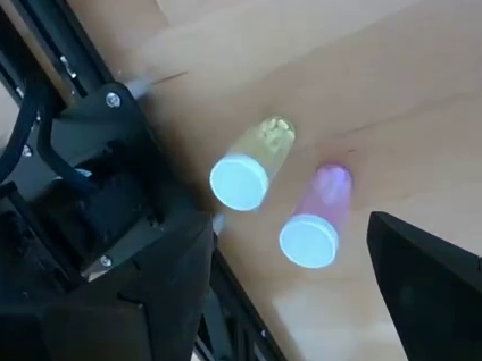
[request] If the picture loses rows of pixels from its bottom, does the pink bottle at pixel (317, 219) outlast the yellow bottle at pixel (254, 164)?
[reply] No
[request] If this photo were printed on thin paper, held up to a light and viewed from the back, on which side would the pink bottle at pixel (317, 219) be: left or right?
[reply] Left
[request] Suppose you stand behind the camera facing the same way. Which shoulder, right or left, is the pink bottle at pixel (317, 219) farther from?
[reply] Left
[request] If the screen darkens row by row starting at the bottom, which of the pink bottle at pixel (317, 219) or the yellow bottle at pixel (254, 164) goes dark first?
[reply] The pink bottle
